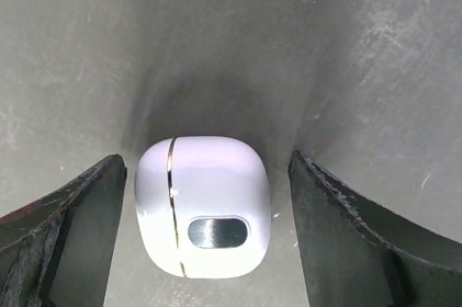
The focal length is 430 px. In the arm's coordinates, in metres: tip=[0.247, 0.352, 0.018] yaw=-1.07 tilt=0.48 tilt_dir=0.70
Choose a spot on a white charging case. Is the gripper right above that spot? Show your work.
White charging case: at (202, 188)
Going straight down, the gripper lands at: (207, 162)
Error right in the picture ≈ 0.000 m
Error up in the picture ≈ 0.002 m
Picture right, in the arm's axes = (cos(yaw), sin(yaw)) = (cos(-1.07), sin(-1.07)) = (0.480, -0.877)
Picture up, in the arm's axes = (-sin(yaw), cos(yaw)) = (0.877, 0.480)
Move = error right * picture right + error up * picture up = 0.000 * (0.480, -0.877) + 0.002 * (0.877, 0.480) = (0.002, 0.001) m
Target = tip + move = (0.247, 0.352) + (0.002, 0.001) = (0.249, 0.353) m
Length of the move = sqrt(0.002^2 + 0.001^2) = 0.002 m
Lined up (within 0.02 m)? 0.002 < 0.02, so yes
